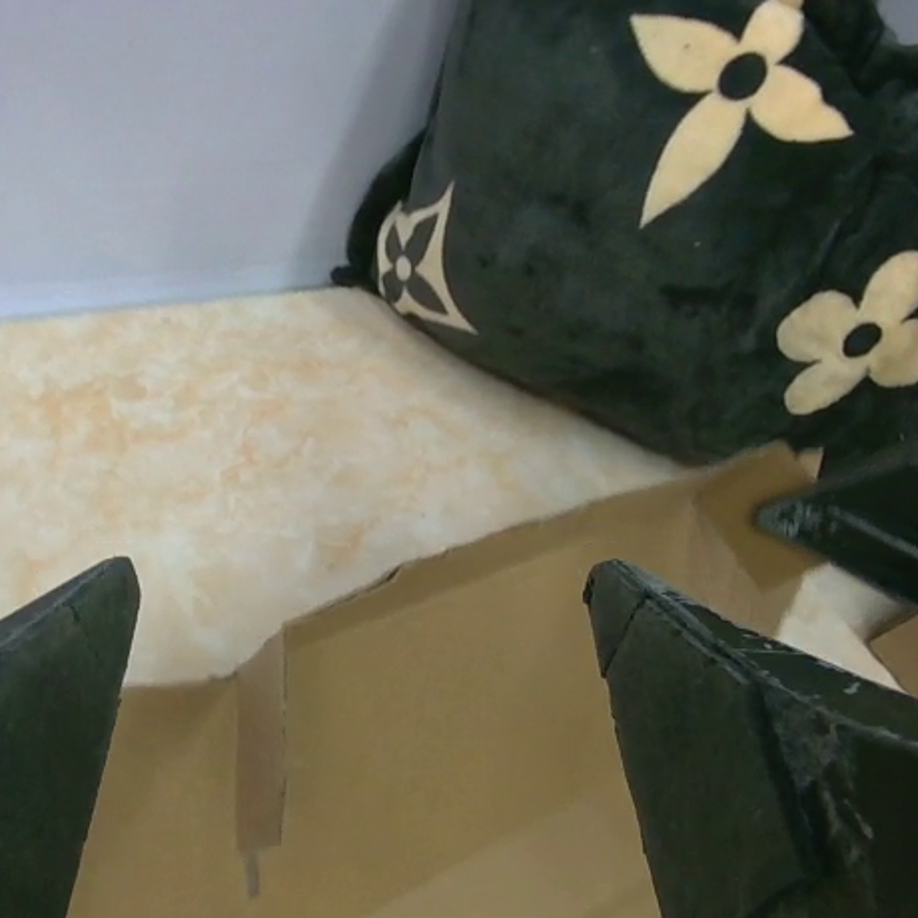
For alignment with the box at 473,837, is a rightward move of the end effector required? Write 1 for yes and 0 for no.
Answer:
1
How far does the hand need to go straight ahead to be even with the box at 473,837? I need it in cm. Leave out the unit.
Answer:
4.2
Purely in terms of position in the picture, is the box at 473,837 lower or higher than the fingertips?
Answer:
lower
